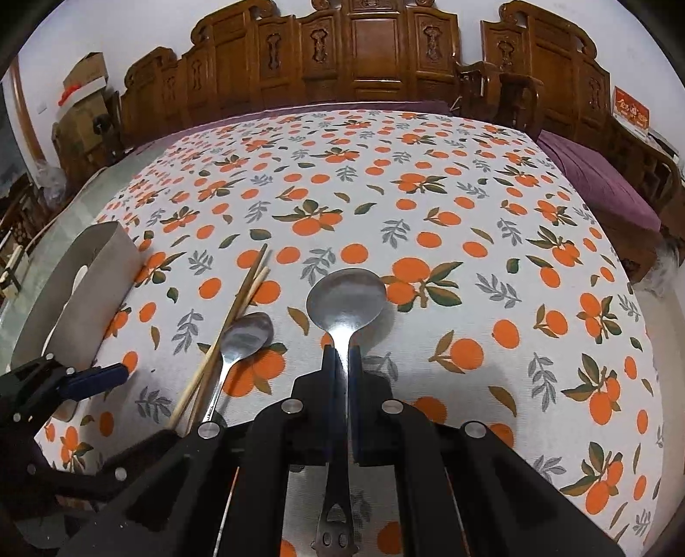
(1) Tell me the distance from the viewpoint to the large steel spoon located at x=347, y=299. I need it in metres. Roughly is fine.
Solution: 0.14
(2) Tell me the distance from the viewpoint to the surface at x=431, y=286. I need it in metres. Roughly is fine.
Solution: 0.18
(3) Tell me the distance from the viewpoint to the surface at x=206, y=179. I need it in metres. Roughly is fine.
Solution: 0.34
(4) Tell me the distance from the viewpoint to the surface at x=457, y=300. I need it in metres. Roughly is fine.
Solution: 0.17
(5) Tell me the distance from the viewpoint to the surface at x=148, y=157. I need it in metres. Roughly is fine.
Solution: 0.53
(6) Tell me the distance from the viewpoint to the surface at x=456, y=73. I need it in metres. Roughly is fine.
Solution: 0.75
